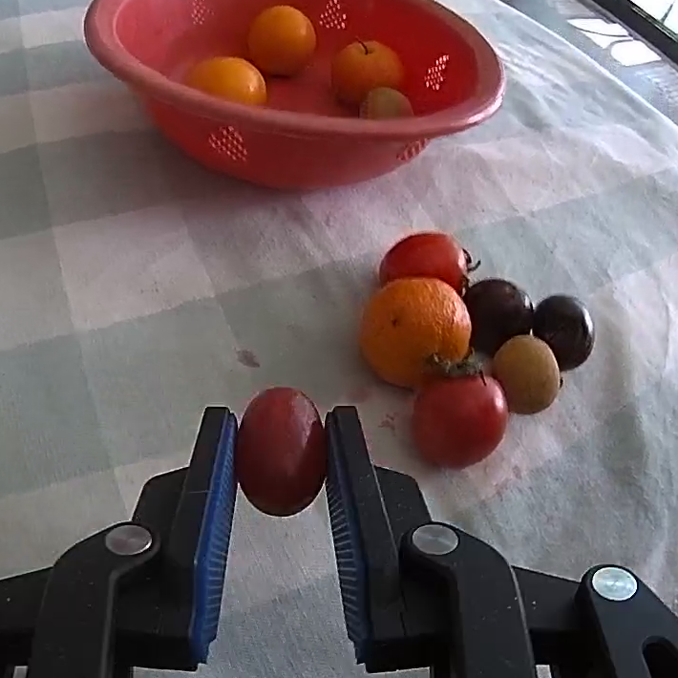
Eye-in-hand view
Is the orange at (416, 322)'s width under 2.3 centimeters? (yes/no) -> no
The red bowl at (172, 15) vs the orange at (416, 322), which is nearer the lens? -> the orange
